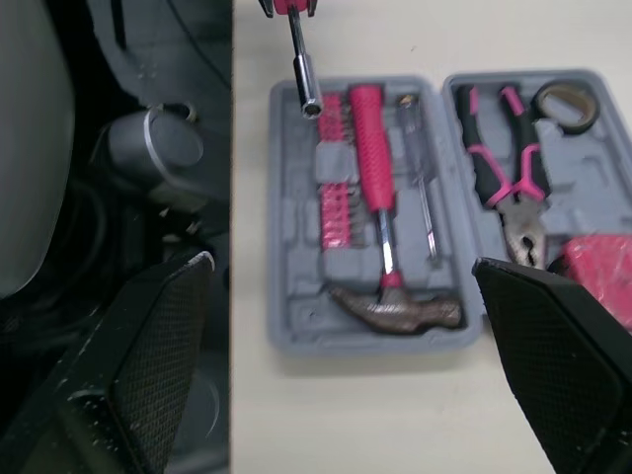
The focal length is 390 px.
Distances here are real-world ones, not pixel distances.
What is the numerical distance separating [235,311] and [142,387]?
0.576 feet

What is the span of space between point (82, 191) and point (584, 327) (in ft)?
0.938

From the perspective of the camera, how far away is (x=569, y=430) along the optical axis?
66mm

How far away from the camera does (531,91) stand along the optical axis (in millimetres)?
280

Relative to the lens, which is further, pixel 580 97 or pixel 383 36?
pixel 383 36

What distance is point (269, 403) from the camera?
0.699 ft

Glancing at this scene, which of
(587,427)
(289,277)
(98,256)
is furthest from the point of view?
(98,256)

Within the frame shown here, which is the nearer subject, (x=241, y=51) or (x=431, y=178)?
(x=431, y=178)

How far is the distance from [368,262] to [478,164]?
101 mm

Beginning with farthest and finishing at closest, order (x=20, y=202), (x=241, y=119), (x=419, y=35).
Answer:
(x=419, y=35) > (x=241, y=119) > (x=20, y=202)

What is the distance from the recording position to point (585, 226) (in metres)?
0.233

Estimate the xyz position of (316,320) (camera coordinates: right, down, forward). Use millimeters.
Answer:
(-1, 48, 227)

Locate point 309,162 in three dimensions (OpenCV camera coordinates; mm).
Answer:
(-6, -53, 270)

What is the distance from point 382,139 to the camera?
0.860ft

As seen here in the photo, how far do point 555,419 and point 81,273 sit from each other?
0.262 m

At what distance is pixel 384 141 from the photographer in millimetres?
263

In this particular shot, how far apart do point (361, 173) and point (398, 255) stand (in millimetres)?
61

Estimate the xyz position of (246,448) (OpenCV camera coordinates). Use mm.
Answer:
(-38, 112, 205)

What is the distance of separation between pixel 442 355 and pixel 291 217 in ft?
0.396

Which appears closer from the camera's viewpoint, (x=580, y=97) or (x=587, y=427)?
(x=587, y=427)

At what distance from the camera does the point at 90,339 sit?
0.198ft

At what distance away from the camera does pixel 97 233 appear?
256 mm

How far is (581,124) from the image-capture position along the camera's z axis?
0.265 m
